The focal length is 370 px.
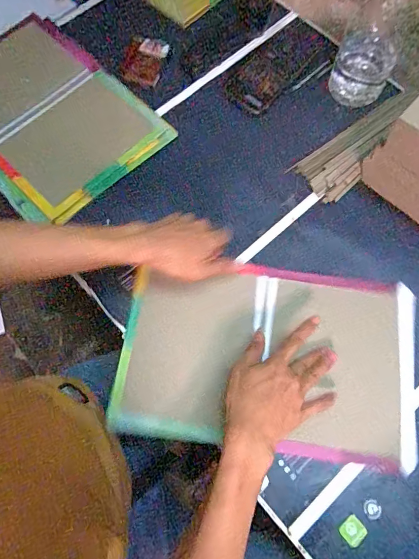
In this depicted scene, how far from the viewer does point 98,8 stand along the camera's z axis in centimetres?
69.8

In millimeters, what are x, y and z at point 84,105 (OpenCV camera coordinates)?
(-213, -298, 635)

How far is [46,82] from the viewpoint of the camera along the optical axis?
682 mm

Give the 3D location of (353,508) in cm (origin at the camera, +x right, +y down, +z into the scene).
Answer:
(17.0, 27.0, 43.8)

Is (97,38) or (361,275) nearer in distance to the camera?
(361,275)

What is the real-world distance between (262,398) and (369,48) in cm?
57.2

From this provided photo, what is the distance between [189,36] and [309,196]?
36.8 centimetres

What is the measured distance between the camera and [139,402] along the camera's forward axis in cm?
47.9

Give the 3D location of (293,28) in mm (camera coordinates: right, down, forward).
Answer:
(154, -461, 682)

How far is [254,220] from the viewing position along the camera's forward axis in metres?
0.563

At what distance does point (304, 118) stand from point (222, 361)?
42.3 cm

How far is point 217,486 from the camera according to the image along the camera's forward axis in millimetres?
359

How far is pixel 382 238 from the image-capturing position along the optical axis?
53.9 centimetres

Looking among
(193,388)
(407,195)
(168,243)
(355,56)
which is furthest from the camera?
(355,56)

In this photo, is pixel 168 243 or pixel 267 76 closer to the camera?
pixel 168 243

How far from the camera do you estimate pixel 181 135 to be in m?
0.611

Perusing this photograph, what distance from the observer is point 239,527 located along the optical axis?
355mm

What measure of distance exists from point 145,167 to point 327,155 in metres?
0.288

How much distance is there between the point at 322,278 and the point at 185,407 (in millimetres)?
257

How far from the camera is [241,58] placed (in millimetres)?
666

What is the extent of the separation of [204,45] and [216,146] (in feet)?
0.696

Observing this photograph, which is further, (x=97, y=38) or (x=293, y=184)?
(x=97, y=38)

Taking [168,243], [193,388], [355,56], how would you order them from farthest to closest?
[355,56]
[193,388]
[168,243]
